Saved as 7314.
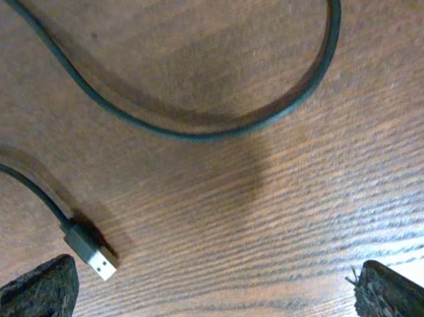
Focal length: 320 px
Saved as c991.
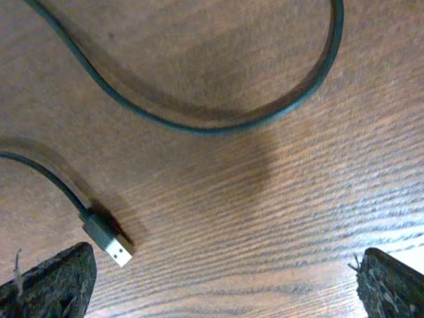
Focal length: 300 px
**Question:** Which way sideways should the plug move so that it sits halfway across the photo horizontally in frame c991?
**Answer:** right

